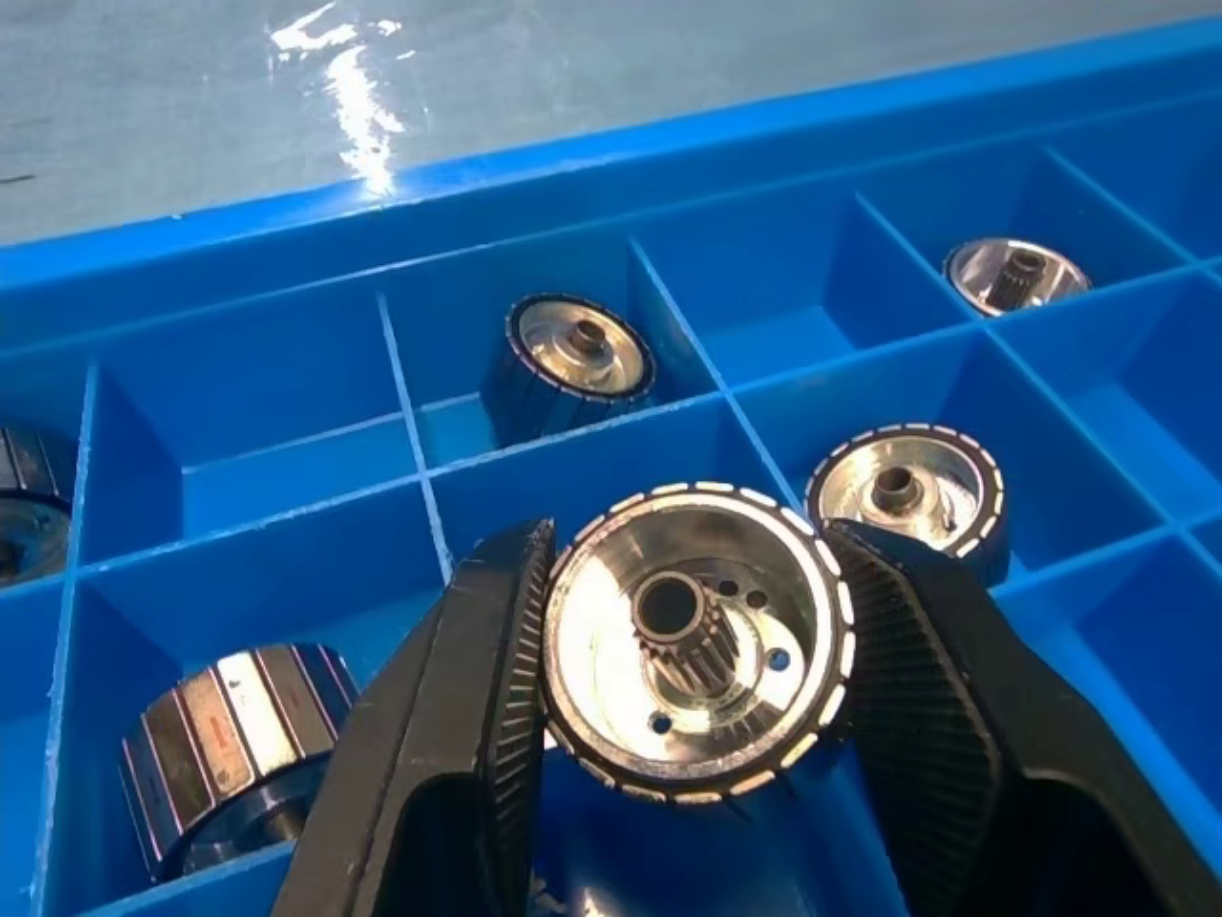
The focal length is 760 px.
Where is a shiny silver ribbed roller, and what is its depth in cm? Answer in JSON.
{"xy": [569, 367], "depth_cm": 15.7}
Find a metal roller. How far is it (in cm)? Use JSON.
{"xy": [697, 621], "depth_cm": 8.9}
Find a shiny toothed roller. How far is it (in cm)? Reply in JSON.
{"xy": [35, 459], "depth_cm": 13.9}
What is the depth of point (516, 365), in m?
0.15
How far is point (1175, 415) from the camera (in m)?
0.18
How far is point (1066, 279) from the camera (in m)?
0.18
